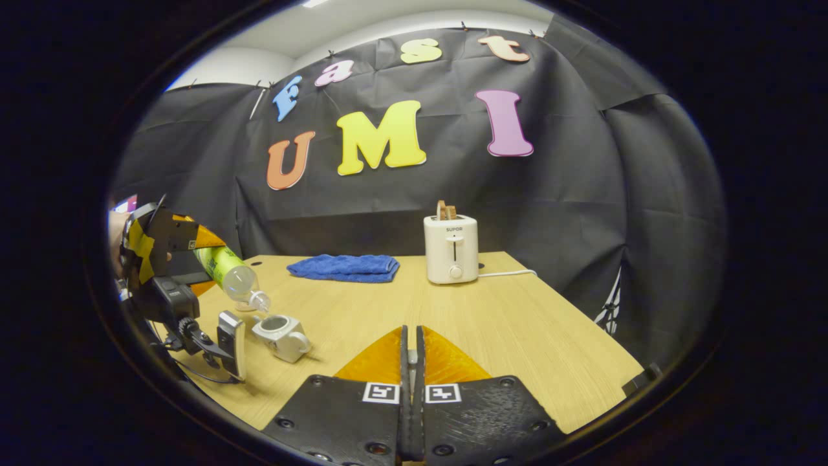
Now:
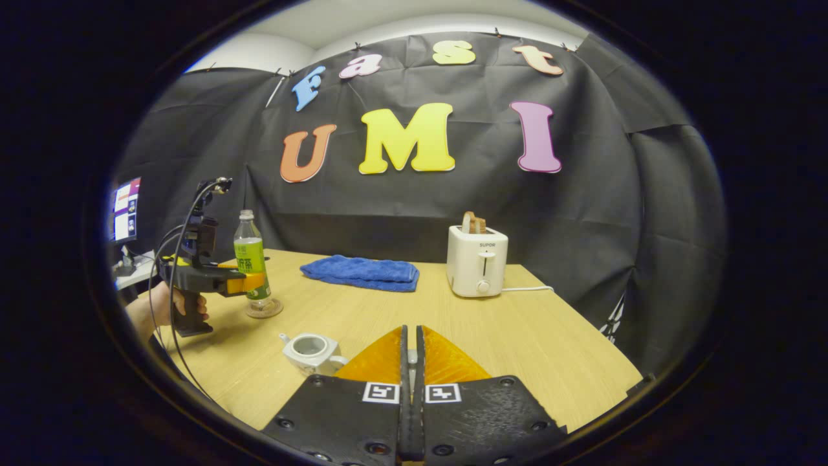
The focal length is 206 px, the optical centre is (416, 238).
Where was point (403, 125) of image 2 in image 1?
[376, 125]
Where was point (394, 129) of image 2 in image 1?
[367, 130]
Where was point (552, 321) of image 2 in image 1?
[531, 304]
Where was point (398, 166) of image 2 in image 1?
[373, 164]
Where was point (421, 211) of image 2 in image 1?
[398, 206]
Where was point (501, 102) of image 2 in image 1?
[468, 93]
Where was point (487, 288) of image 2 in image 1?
[460, 274]
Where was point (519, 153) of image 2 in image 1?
[488, 140]
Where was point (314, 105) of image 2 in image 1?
[293, 114]
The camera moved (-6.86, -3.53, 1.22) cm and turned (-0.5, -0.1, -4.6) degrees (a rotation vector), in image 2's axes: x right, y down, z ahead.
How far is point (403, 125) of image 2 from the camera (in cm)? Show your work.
Same point in image 1: (376, 125)
Lens distortion: too large to triangulate
Estimated depth: about 66.1 cm
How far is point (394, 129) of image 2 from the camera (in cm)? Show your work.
Same point in image 1: (367, 130)
Lens distortion: too large to triangulate
Estimated depth: about 67.1 cm
